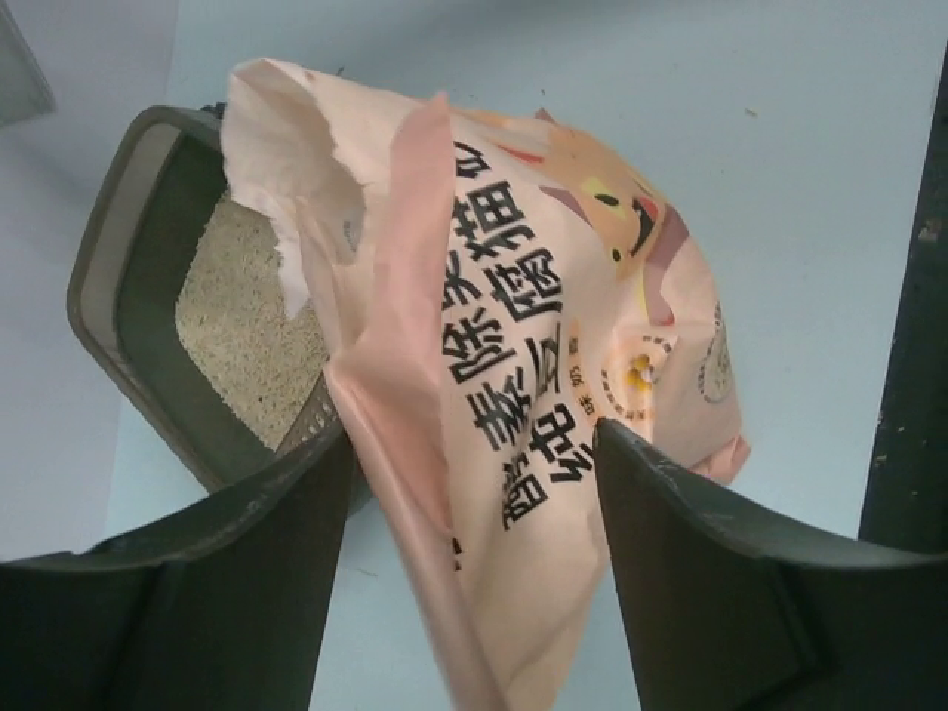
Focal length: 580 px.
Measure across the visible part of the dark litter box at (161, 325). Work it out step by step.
Actual size ≈ 27.4 cm
Edges: (131, 124), (182, 460)
Apparent size = √((182 - 131)² + (460 - 124)²) = 340 px
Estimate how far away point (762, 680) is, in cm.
6.6
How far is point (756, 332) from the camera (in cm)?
32.8
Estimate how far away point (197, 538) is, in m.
0.079
